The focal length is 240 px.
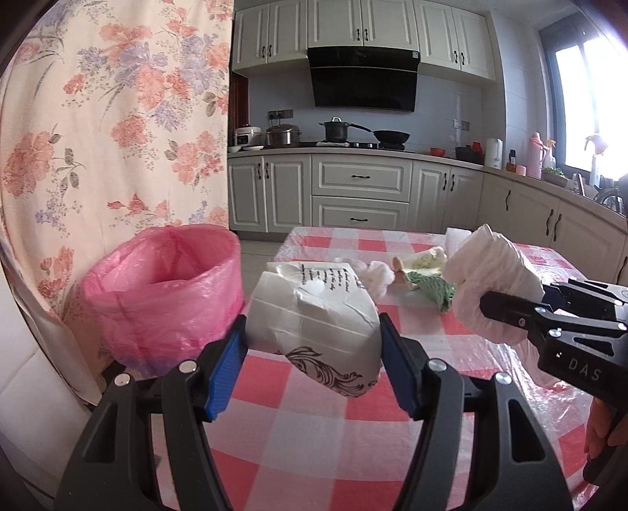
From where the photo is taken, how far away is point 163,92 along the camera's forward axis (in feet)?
1.250

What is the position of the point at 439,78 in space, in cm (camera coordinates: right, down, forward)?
(119.1, -169.6, 158.0)

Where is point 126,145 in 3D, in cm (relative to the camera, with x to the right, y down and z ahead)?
(-36.9, -22.4, 33.5)

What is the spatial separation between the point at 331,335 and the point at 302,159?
1787 mm

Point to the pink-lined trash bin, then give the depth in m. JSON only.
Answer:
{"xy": [165, 295], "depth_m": 0.194}

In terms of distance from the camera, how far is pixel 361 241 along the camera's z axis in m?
0.507

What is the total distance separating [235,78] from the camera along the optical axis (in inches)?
73.14

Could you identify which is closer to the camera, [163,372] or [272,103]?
[163,372]

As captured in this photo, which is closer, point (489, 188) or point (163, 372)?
point (163, 372)

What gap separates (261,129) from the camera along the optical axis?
199.8 centimetres

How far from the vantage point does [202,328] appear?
220 millimetres

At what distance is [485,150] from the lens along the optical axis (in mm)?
1377

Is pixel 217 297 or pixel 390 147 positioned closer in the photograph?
pixel 217 297

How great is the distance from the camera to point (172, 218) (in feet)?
1.654

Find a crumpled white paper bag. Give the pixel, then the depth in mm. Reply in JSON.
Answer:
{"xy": [314, 315], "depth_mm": 105}

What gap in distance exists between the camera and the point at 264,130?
215.5cm

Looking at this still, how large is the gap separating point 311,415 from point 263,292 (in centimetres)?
14.0

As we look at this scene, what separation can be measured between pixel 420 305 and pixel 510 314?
196 mm

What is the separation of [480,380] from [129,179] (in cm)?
56.2

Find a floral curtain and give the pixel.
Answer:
(117, 138)
